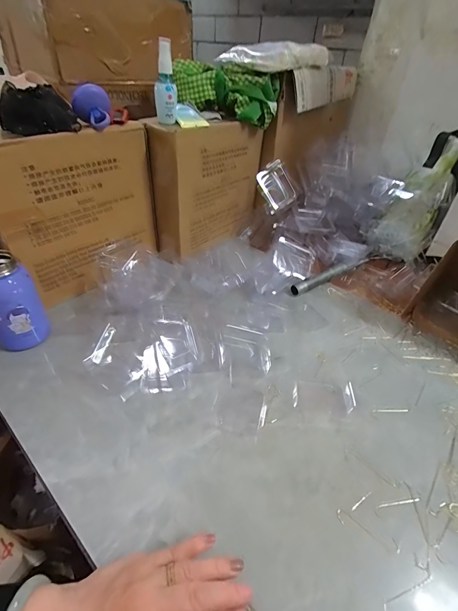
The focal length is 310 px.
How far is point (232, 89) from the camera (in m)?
0.609
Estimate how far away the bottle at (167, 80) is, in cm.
55.6
